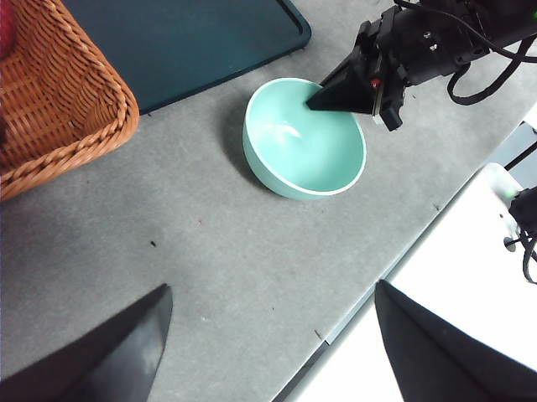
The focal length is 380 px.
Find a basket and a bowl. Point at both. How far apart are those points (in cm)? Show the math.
Basket: at (50, 118), depth ≈ 30.4 cm
Bowl: at (299, 142), depth ≈ 40.1 cm
Gap across the image ≈ 20.4 cm
Depth gap = 40.1 − 30.4 = 9.7 cm
Distance = √(gap across the image² + depth gap²) = √(20.4² + 9.7²) = 22.6 cm
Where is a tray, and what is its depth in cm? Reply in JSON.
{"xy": [185, 42], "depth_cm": 39.4}
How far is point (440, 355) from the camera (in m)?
0.081
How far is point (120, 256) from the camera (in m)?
0.293
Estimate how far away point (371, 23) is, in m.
0.356
